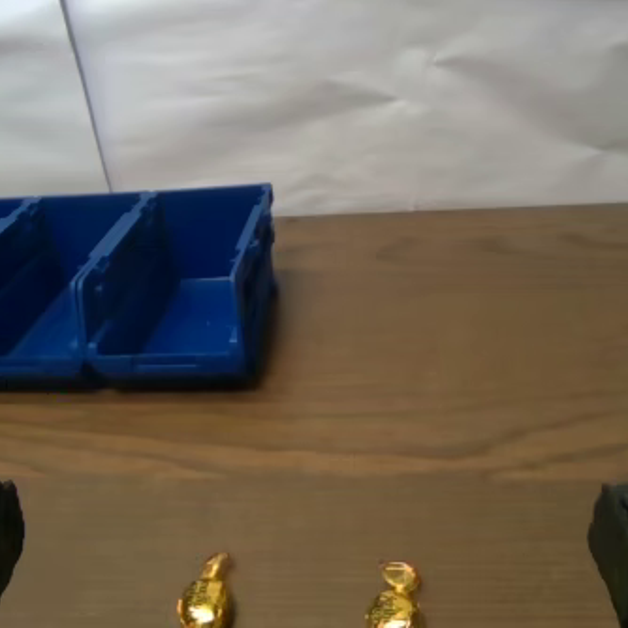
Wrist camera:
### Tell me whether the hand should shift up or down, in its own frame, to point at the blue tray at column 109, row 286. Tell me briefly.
The gripper should go down.

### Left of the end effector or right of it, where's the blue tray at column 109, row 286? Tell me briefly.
I'm going with left.

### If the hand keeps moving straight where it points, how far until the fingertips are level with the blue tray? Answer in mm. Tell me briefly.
276 millimetres.

